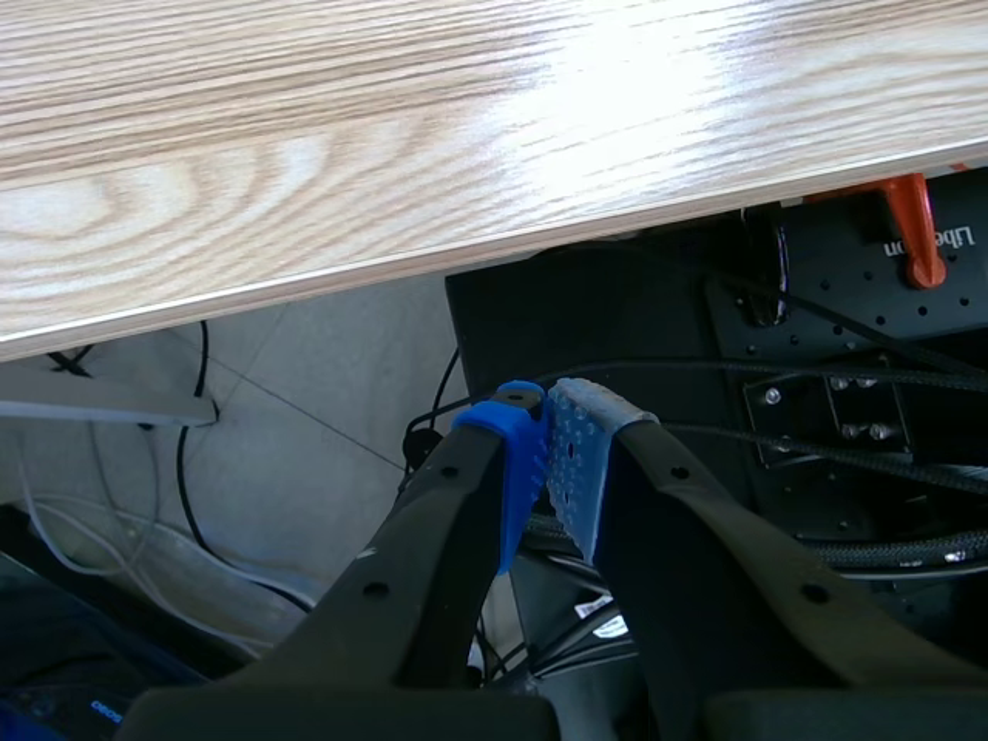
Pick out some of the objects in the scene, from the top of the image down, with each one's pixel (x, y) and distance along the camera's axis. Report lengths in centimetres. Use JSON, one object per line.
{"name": "orange clamp", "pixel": [906, 196], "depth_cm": 38.0}
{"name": "black cable", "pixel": [872, 462], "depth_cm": 34.3}
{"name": "black cable", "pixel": [960, 570], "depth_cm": 31.2}
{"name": "white cable", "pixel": [138, 576], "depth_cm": 82.5}
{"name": "black cable", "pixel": [590, 582], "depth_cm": 33.7}
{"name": "black cable", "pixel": [33, 675], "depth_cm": 71.6}

